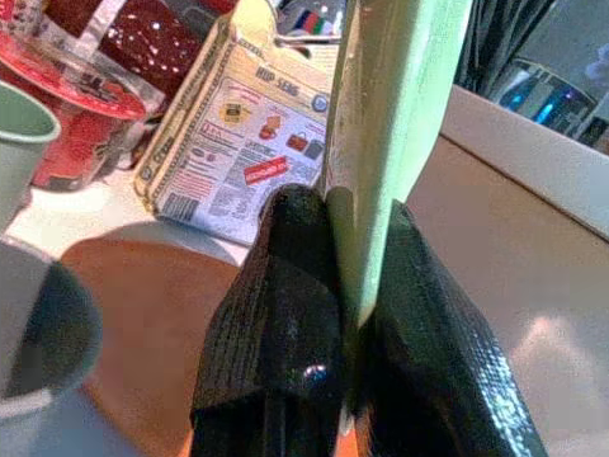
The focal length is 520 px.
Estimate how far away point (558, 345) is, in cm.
28.5
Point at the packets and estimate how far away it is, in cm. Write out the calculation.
Pixel: (241, 146)
Opposite edges: (196, 227), (294, 47)
Size in pixels = √((294 − 196)² + (227 − 47)²) = 205 px
True size ≈ 18.5 cm
Distance = focal length × true size ÷ size in pixels = 520 × 18.5 ÷ 205 = 46.9 cm
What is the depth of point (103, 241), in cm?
35.3
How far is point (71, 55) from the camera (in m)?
0.455
